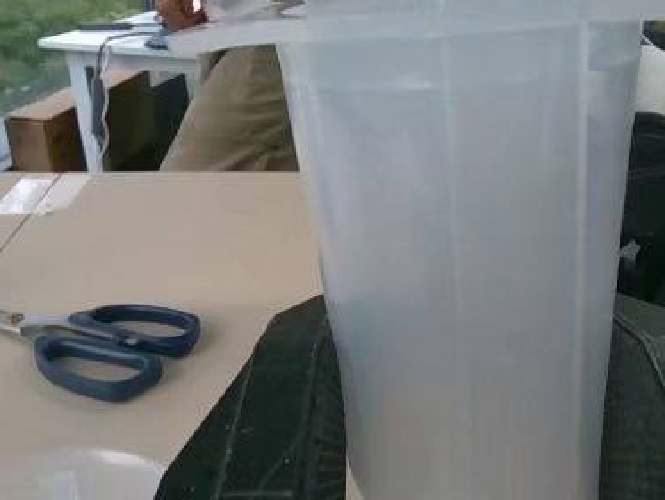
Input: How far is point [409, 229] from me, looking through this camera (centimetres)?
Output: 7.1 centimetres
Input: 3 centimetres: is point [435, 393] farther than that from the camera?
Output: yes
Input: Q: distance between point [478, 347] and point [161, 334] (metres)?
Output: 0.355 metres
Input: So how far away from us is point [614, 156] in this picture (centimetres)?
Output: 6.8 centimetres
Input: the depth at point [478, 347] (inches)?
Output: 2.9 inches
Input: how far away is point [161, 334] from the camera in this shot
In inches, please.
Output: 16.0 inches
